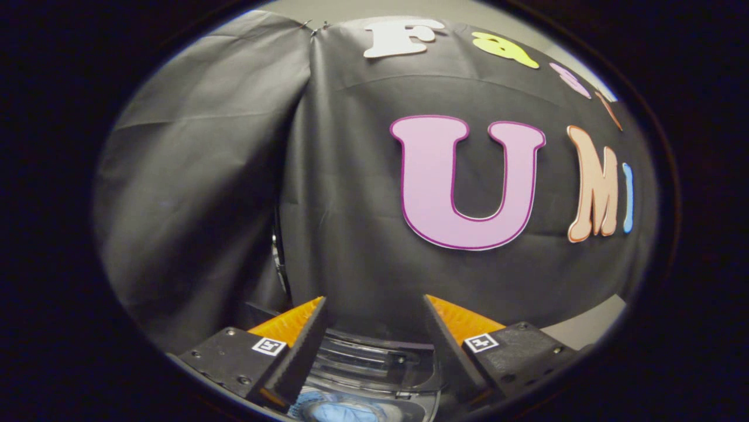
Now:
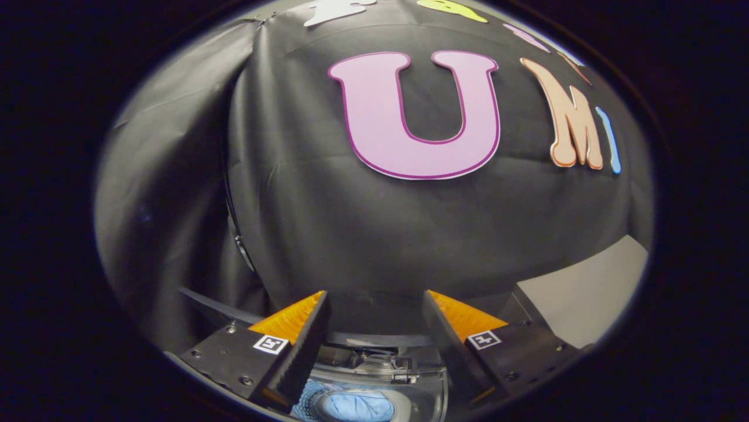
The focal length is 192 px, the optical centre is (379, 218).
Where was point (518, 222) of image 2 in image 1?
[522, 281]
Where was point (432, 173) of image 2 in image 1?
[468, 244]
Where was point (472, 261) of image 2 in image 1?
[483, 306]
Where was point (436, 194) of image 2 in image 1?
[468, 259]
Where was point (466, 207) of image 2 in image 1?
[486, 269]
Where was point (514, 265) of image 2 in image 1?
[513, 312]
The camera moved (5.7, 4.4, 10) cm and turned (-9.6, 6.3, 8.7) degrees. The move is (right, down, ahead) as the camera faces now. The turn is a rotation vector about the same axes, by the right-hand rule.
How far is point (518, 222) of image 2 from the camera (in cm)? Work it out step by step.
In image 1: (522, 281)
Lens distortion: too large to triangulate
Estimated depth ≈ 24.0 cm
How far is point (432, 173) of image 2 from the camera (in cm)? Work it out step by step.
In image 1: (468, 244)
Lens distortion: too large to triangulate
Estimated depth ≈ 23.8 cm
